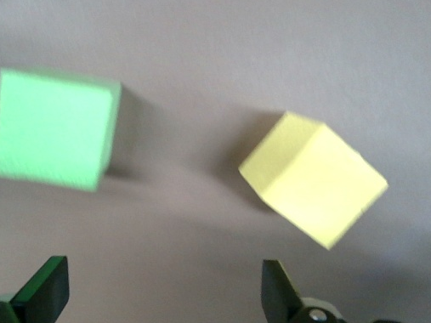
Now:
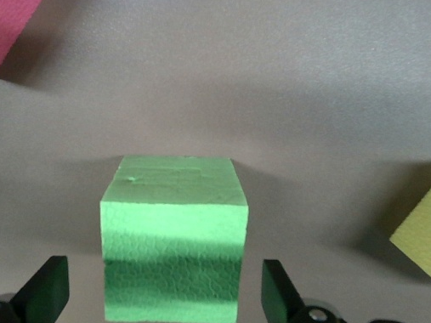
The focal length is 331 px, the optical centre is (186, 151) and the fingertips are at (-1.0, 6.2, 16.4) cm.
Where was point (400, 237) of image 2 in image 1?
[246, 170]
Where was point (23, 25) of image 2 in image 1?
out of view
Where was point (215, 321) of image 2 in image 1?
[79, 185]
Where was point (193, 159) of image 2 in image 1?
[89, 75]
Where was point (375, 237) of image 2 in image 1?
[227, 167]
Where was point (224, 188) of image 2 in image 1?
[100, 84]
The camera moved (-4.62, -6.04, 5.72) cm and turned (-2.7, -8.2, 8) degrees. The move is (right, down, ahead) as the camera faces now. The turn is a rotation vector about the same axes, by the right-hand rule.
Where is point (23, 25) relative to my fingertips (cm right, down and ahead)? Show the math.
In image 1: out of view, so can't triangulate
Depth ≈ 16.9 cm
Right of the camera = (x − centre x) × depth ÷ focal length = (23 − 186) × 16.9 ÷ 331 = -8.3 cm
Down from the camera = (y − centre y) × depth ÷ focal length = (25 − 151) × 16.9 ÷ 331 = -6.4 cm
From the fingertips = (right, down, depth) − fingertips = (-8.3, -6.4, 16.9) − (-1.0, 6.2, 16.4) = (-7.3, -12.6, 0.5) cm
Would the fingertips close on that exact spot? no
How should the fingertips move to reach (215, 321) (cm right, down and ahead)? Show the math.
In image 1: (79, 185)
Lens distortion: small
Corrected for the turn = (79, 185) rotated by (2.7, 8.2, -8) degrees = (134, 179)
Parallax in y = 179 − 321 = -142 px
Pixels from centre = 179 − 151 = 28 px
Depth = (focal length × move down − pixels from centre × move ahead) ÷ parallax = (331 × (-6.04) − 28 × 5.72) ÷ (-142) = (-1999.24 − 160.16) ÷ (-142) = -2159.4 ÷ (-142) = 15.2 cm
Right of the camera = (x − centre x) × depth ÷ focal length = (215 − 186) × 15.2 ÷ 331 = 1.3 cm
Down from the camera = (y − centre y) × depth ÷ focal length = (321 − 151) × 15.2 ÷ 331 = 7.8 cm
From the fingertips = (right, down, depth) − fingertips = (1.3, 7.8, 15.2) − (-1.0, 6.2, 16.4) = (2.3, 1.6, -1.2) cm
Would the fingertips close on that exact spot? maybe
